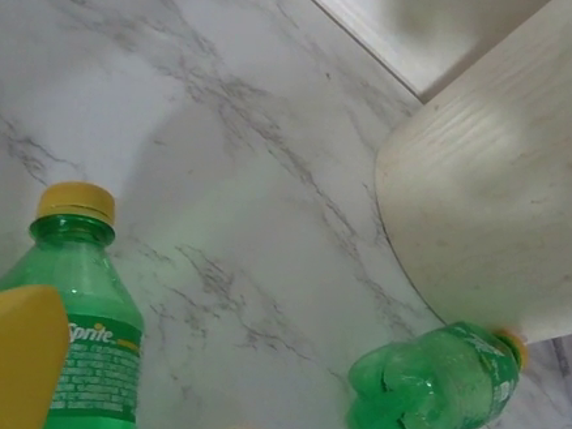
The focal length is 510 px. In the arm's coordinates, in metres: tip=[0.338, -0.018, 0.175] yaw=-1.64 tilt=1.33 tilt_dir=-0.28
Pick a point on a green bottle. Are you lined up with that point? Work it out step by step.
Green bottle: at (436, 386)
Going straight down, the gripper lands at: (97, 423)
Offset right in the image ≈ 0.172 m
Offset up in the image ≈ 0.050 m
Image right, in the arm's axes = (cos(yaw), sin(yaw)) = (cos(-1.64), sin(-1.64)) = (-0.069, -0.998)
Image up, in the arm's axes = (-sin(yaw), cos(yaw)) = (0.998, -0.069)
Move = offset right × image right + offset up × image up = 0.172 × (-0.069, -0.998) + 0.050 × (0.998, -0.069) = (0.038, -0.175) m
Goal = tip + move = (0.338, -0.018) + (0.038, -0.175) = (0.376, -0.193) m
Distance to move = √(0.038² + (-0.175)²) = 0.179 m
Lined up (within 0.02 m)? 0.179 ≥ 0.02, so no
